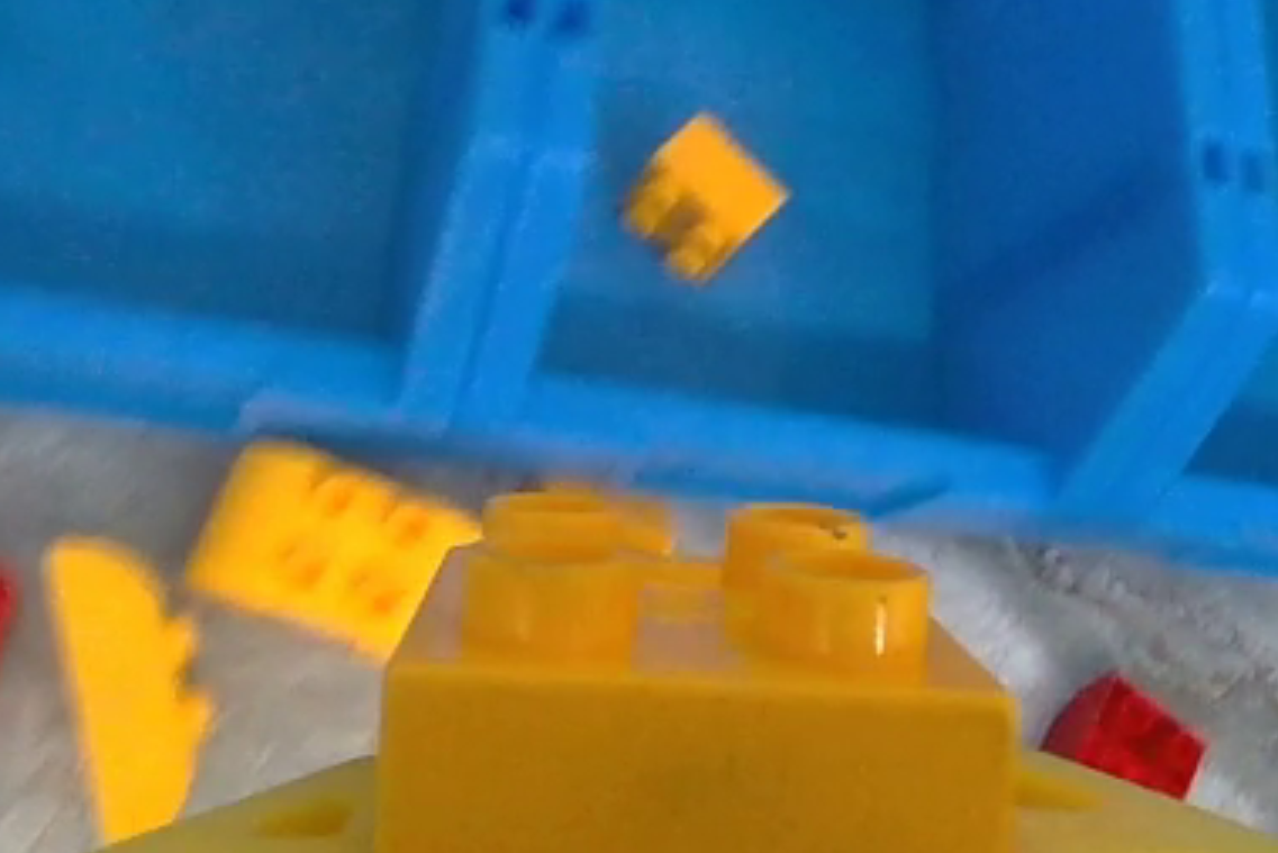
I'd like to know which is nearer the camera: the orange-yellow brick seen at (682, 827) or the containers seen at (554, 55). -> orange-yellow brick
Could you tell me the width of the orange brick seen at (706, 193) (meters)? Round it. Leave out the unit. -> 0.03
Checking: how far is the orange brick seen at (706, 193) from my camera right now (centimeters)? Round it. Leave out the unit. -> 34
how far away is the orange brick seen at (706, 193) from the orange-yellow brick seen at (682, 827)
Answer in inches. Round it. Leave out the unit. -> 11
